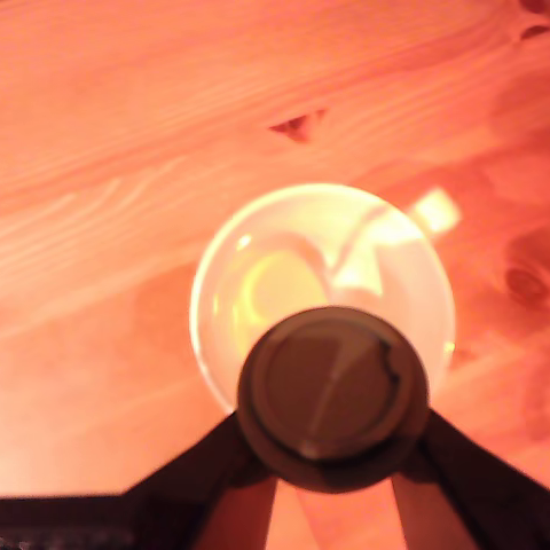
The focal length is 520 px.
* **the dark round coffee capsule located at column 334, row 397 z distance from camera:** 3.8 in
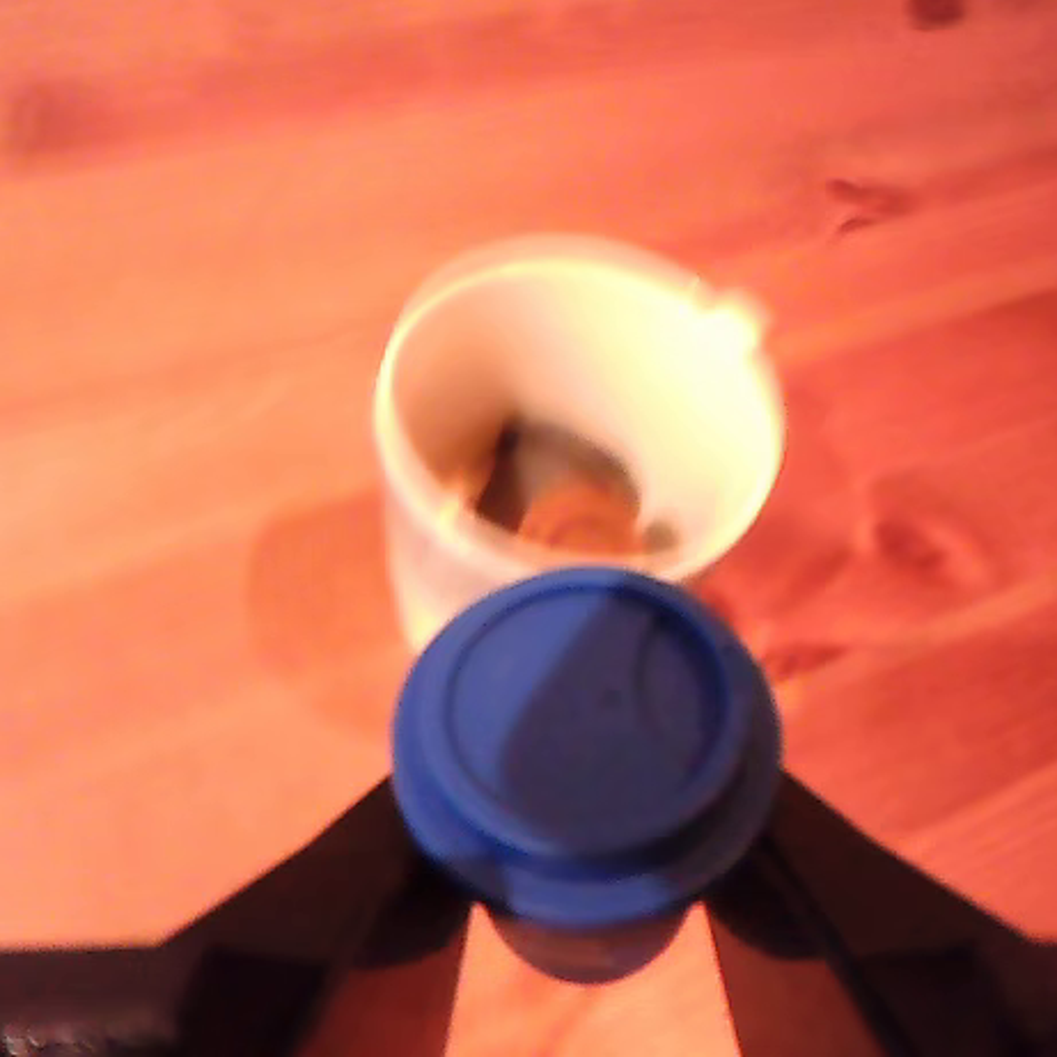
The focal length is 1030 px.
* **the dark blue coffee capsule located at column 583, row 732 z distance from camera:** 3.7 in
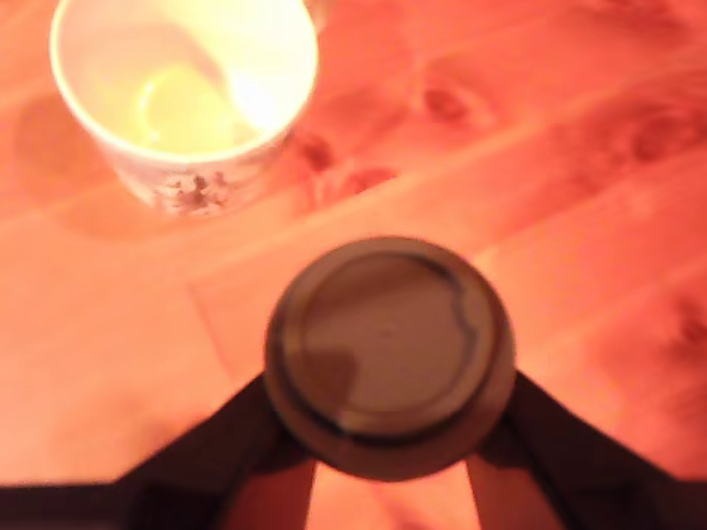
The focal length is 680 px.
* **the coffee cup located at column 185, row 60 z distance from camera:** 11.3 in
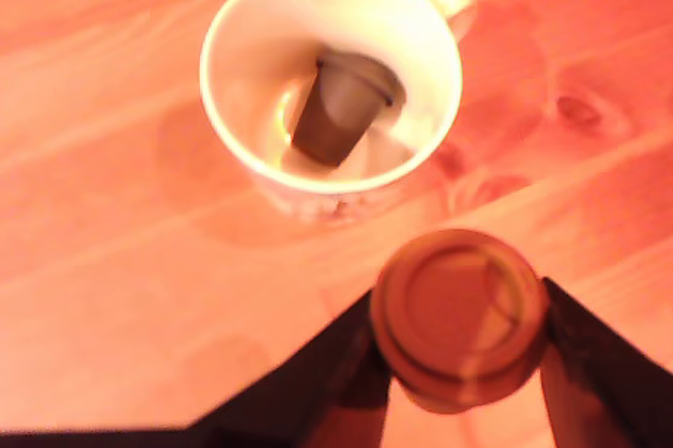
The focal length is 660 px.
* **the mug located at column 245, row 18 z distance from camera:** 8.7 in
